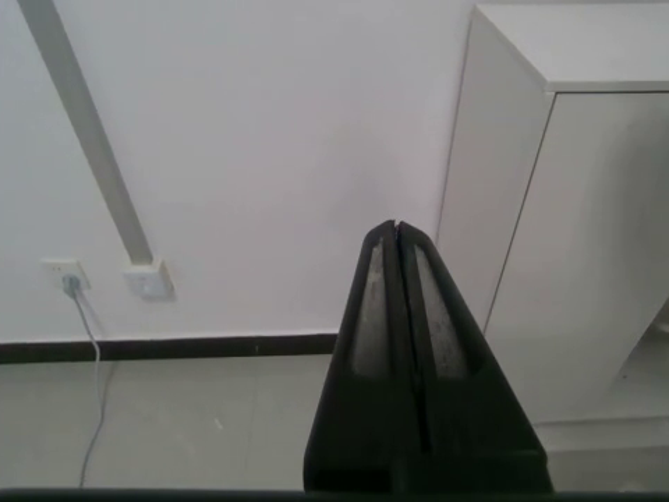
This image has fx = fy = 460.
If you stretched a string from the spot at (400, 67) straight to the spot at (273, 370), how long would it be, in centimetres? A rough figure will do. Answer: approx 70cm
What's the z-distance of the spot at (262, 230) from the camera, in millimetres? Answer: It's about 843mm away.
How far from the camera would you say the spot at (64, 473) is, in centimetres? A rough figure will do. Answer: I'd say 92cm.
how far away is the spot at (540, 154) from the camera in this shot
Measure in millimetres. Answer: 420mm or so.
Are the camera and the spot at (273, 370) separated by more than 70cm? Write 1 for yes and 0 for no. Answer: 1
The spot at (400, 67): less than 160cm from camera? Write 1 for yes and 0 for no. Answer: 1
